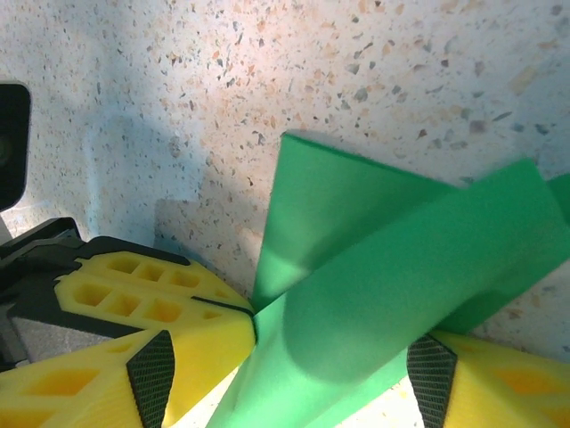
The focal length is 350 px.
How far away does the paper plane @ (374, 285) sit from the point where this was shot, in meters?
0.080 meters.
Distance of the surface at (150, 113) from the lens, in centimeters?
14.7 centimeters.
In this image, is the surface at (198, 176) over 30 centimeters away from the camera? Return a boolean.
False
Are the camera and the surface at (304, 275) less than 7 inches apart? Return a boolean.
True
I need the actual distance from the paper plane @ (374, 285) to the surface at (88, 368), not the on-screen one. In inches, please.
2.5 inches.
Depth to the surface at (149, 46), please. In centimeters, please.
13.9 centimeters.
